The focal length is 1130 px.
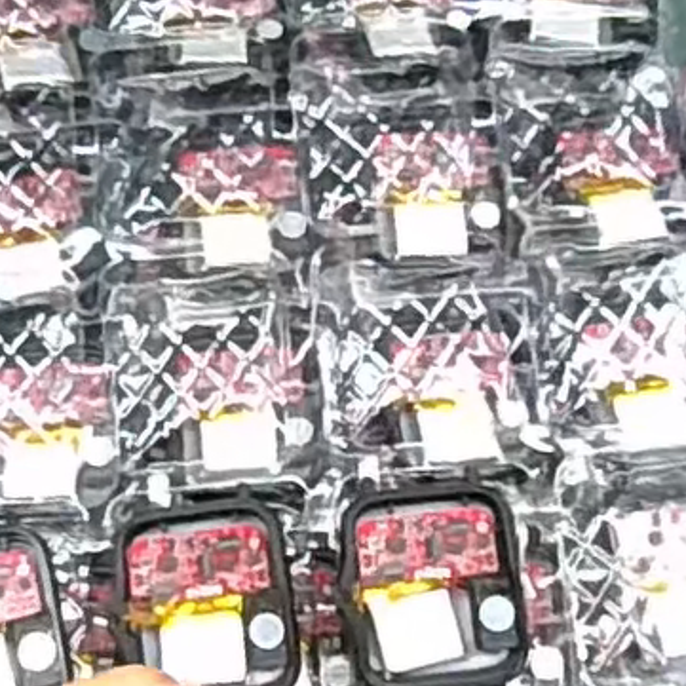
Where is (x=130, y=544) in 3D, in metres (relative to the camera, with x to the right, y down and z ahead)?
(-0.046, 0.044, 0.239)

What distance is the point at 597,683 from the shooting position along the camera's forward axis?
0.823ft

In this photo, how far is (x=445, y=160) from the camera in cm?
28.7

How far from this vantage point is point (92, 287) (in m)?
0.268

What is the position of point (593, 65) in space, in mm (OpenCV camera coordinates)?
(62, -70, 294)

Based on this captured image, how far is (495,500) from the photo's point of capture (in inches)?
9.68

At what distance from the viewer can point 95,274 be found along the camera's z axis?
0.269 m

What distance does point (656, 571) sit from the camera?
0.845 ft

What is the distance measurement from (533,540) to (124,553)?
92mm

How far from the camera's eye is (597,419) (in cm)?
27.9

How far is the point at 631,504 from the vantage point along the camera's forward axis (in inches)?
10.35

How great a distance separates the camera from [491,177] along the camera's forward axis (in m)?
0.288

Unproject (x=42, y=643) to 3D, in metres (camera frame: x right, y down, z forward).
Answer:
(-0.064, 0.064, 0.232)
